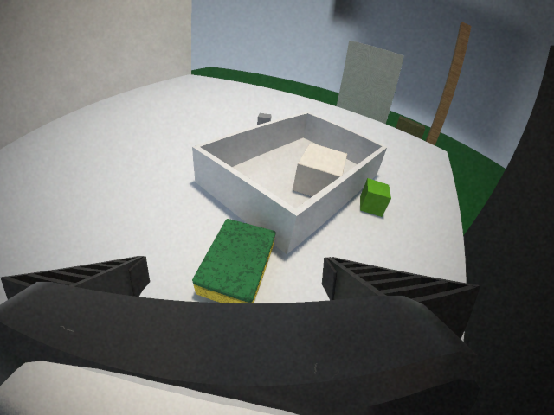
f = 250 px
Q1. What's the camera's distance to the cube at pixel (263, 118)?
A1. about 19.6 inches

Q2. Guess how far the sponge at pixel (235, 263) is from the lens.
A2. about 8.5 inches

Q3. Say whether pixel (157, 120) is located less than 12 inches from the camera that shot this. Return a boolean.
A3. false

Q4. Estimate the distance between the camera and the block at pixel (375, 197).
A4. about 12.6 inches

